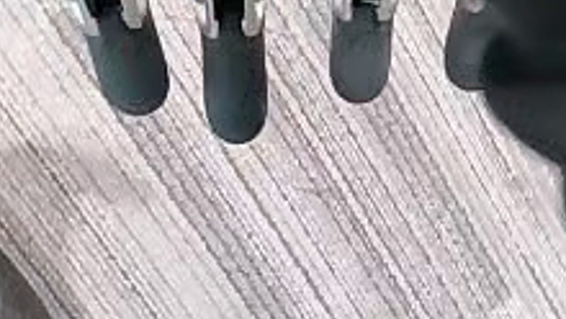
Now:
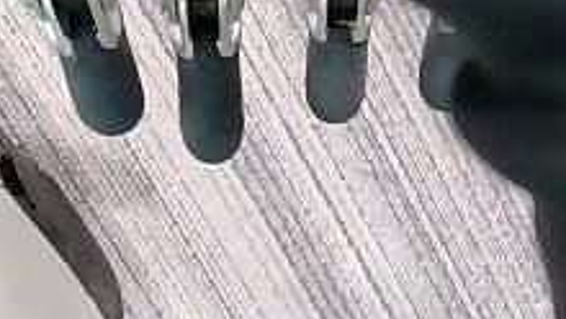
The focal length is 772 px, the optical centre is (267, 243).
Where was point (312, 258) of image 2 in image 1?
[258, 282]
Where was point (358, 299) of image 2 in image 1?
out of view
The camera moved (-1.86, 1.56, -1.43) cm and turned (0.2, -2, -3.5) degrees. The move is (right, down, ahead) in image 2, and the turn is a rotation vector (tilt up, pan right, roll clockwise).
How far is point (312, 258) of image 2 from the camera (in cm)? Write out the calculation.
Match in image 1: (258, 282)
Lens distortion: small
With the camera's turn undone = (258, 282) rotated by (-0.2, 2, 3.5) degrees = (282, 285)
Parallax in x = 282 - 312 = -30 px
Pixels from centre = 282 - 267 = 15 px
Depth = (focal length × move right - pixels from centre × move ahead) / parallax = (772 × (-1.86) - 15 × (-1.43)) / (-30) = (-1435.92 - (-21.45)) / (-30) = -1414.47 / (-30) = 47.1 cm
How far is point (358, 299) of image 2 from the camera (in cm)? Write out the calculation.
Match in image 1: out of view, so can't triangulate
Estimated depth ≈ 47.6 cm
